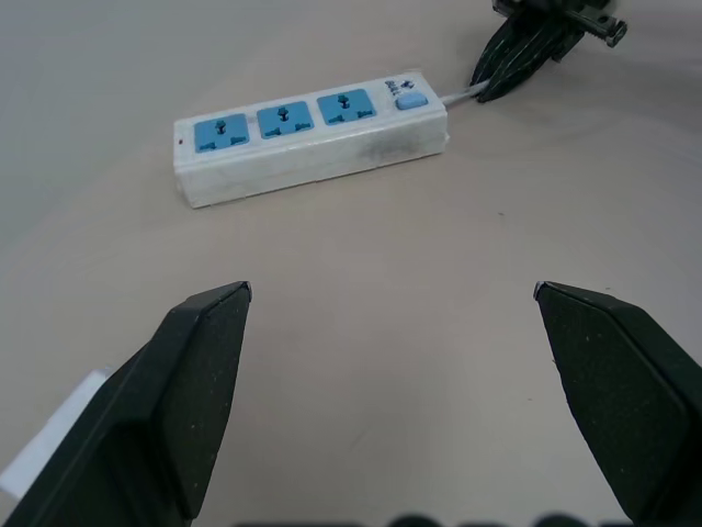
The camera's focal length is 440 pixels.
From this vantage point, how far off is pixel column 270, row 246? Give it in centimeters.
25.1 cm
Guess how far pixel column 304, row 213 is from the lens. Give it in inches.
10.4 in
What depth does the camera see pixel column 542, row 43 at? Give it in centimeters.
29.9 cm
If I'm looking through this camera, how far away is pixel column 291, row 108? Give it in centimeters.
28.0 cm
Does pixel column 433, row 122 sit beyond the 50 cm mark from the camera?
no
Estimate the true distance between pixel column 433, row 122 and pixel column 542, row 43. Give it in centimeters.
10.8 cm
